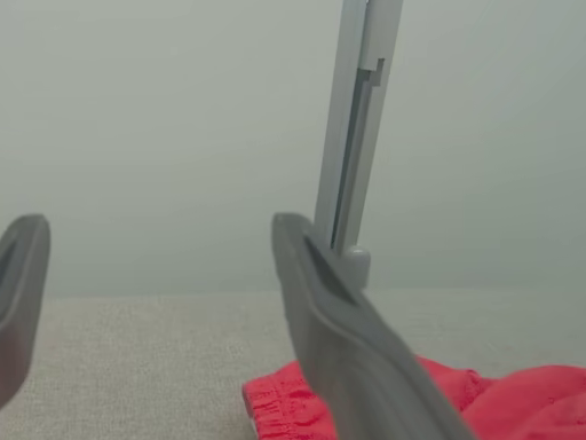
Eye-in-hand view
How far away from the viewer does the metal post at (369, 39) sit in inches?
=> 27.1 inches
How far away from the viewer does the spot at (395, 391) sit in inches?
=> 2.9 inches
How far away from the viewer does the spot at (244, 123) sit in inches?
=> 26.6 inches
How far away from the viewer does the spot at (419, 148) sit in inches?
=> 30.2 inches
